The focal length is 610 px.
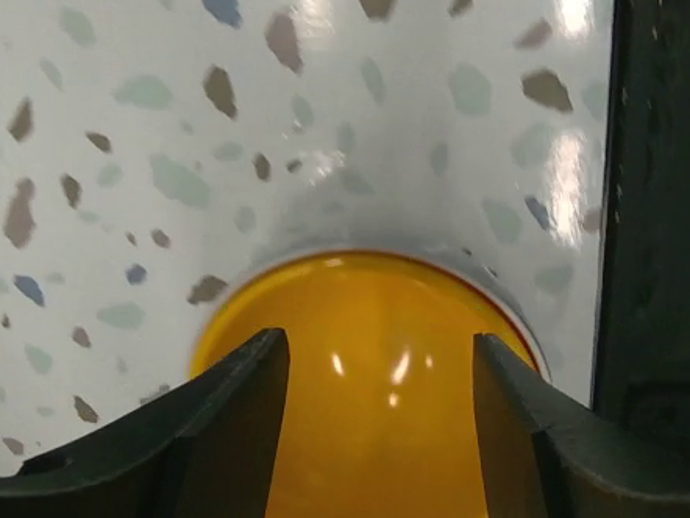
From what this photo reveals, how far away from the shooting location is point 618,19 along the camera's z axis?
0.197m

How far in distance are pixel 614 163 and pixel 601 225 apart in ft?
0.081

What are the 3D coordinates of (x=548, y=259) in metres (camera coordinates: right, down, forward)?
(0.080, 0.000, 0.232)

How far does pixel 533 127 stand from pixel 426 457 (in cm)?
13.2

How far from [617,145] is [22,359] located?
0.885 feet

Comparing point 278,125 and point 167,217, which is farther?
point 167,217

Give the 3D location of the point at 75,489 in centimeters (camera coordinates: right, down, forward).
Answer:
(-2.4, 2.1, 5.9)

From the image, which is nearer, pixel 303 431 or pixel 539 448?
pixel 539 448

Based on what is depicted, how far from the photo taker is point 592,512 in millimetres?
54

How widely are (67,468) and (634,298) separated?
21.4 centimetres

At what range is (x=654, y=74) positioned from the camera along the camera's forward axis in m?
0.199

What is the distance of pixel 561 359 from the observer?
0.808 ft

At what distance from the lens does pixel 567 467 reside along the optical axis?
68 mm

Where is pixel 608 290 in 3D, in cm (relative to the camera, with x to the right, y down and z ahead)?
(10.4, 1.3, 23.1)

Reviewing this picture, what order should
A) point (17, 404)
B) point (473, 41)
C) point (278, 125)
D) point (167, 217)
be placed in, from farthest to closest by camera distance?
point (17, 404) → point (167, 217) → point (278, 125) → point (473, 41)

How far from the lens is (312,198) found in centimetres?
24.0

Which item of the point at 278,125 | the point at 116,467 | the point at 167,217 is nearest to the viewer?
the point at 116,467

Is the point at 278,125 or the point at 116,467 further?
the point at 278,125

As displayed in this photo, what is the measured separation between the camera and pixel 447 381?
0.240 meters

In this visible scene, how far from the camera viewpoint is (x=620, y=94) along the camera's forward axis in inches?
8.07

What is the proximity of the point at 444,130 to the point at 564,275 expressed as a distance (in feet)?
0.245

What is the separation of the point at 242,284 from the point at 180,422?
169 mm

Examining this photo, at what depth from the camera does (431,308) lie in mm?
234
